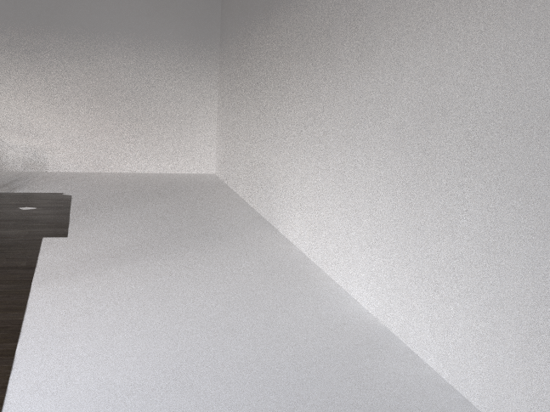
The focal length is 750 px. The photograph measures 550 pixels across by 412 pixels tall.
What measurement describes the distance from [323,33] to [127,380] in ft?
10.1

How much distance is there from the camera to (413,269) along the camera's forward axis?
3.98 meters

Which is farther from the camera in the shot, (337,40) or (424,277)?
(337,40)

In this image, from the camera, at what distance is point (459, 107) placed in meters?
3.52

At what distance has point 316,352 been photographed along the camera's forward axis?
153 inches

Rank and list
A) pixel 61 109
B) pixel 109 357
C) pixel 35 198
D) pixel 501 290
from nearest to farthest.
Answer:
pixel 501 290 → pixel 109 357 → pixel 35 198 → pixel 61 109

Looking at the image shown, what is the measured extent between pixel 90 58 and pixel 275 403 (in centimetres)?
696

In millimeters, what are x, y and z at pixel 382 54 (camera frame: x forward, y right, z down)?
(4416, 615, -874)

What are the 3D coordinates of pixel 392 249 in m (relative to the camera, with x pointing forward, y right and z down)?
(4.26, 0.65, 0.24)

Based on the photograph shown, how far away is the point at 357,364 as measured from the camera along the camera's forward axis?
3.75m

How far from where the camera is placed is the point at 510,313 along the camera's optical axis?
122 inches

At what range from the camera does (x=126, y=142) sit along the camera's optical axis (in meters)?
9.55

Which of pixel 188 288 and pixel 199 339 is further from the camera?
pixel 188 288

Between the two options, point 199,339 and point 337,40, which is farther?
point 337,40

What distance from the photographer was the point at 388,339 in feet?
13.6

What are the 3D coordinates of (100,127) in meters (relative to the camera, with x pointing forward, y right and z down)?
(9.44, -2.21, -0.99)

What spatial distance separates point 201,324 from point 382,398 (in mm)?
1212

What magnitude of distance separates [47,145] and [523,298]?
7454mm

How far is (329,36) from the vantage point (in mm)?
5348

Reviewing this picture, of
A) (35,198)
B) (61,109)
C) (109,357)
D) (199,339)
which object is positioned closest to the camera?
(109,357)

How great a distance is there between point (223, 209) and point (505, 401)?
184 inches

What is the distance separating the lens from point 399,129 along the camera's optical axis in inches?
164

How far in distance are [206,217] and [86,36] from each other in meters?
3.50
